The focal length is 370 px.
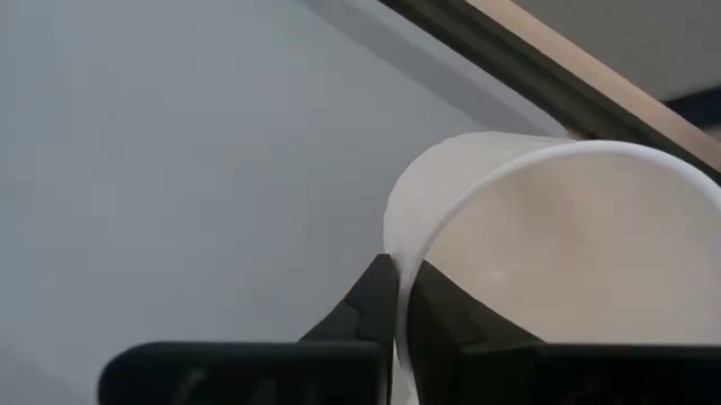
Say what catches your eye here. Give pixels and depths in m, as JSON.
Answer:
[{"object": "mug", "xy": [541, 259], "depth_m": 0.147}]

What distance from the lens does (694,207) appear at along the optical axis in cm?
9.9

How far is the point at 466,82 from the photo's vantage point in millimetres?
209

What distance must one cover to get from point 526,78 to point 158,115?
22.0 cm

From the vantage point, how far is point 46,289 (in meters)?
0.234

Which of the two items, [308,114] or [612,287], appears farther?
[308,114]

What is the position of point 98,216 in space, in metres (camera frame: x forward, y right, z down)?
(0.224, -0.163, 0.008)

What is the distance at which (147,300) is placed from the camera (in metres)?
0.231

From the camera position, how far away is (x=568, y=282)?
0.140 metres

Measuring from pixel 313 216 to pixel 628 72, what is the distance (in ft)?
0.639

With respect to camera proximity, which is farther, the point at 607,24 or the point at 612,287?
the point at 607,24

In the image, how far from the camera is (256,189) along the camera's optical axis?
0.714 ft

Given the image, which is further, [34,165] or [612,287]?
[34,165]

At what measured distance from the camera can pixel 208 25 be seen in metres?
0.221

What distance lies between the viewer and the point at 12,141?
233 millimetres

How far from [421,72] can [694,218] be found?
14.7 centimetres

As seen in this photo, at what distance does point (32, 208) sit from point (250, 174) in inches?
5.90

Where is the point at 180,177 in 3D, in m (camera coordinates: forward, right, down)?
(0.221, -0.110, -0.016)
